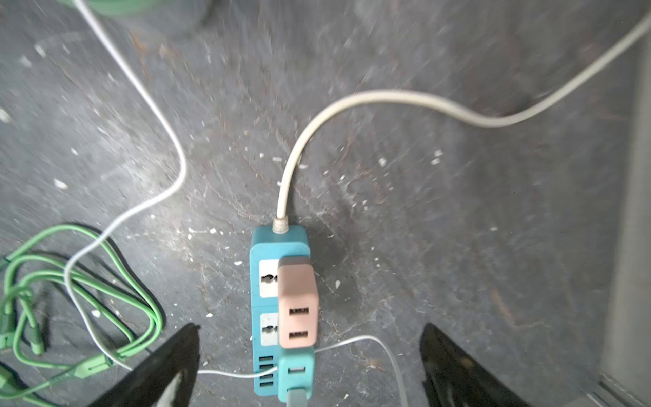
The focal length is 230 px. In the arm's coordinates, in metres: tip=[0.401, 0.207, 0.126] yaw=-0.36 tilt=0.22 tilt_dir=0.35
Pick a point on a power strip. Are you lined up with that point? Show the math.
Power strip: pixel (278, 239)
Where the gripper would land: (293, 219)
Gap right in the image ~ -0.013 m
Gap up in the image ~ -0.004 m
Image right, in the arm's axes = (cos(yaw), sin(yaw)) = (cos(-0.36), sin(-0.36)) = (0.936, -0.352)
Image up, in the arm's axes = (-sin(yaw), cos(yaw)) = (0.352, 0.936)
Move = gap right * image right + gap up * image up = -0.013 * (0.936, -0.352) + (-0.004) * (0.352, 0.936) = (-0.014, 0.001) m
New position = tip + move = (0.401, 0.207) + (-0.014, 0.001) = (0.387, 0.208) m
Length of the move = sqrt((-0.014)**2 + 0.001**2) = 0.014 m
Lined up (within 0.02 m)? 0.014 < 0.02, so yes
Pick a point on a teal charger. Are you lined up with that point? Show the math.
Teal charger: pixel (295, 374)
Where the gripper would land: (293, 219)
Gap right in the image ~ -0.005 m
Gap up in the image ~ -0.078 m
Image right, in the arm's axes = (cos(yaw), sin(yaw)) = (cos(-0.36), sin(-0.36)) = (0.936, -0.352)
Image up, in the arm's axes = (-sin(yaw), cos(yaw)) = (0.352, 0.936)
Move = gap right * image right + gap up * image up = -0.005 * (0.936, -0.352) + (-0.078) * (0.352, 0.936) = (-0.032, -0.071) m
New position = tip + move = (0.401, 0.207) + (-0.032, -0.071) = (0.369, 0.136) m
Length of the move = sqrt((-0.032)**2 + (-0.071)**2) = 0.078 m
Lined up (within 0.02 m)? 0.078 >= 0.02, so no
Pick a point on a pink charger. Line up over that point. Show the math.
Pink charger: pixel (297, 303)
Where the gripper would land: (293, 219)
Gap right in the image ~ -0.004 m
Gap up in the image ~ -0.022 m
Image right, in the arm's axes = (cos(yaw), sin(yaw)) = (cos(-0.36), sin(-0.36)) = (0.936, -0.352)
Image up, in the arm's axes = (-sin(yaw), cos(yaw)) = (0.352, 0.936)
Move = gap right * image right + gap up * image up = -0.004 * (0.936, -0.352) + (-0.022) * (0.352, 0.936) = (-0.011, -0.019) m
New position = tip + move = (0.401, 0.207) + (-0.011, -0.019) = (0.390, 0.188) m
Length of the move = sqrt((-0.011)**2 + (-0.019)**2) = 0.022 m
Lined up before the move (within 0.02 m)? 0.022 >= 0.02, so no
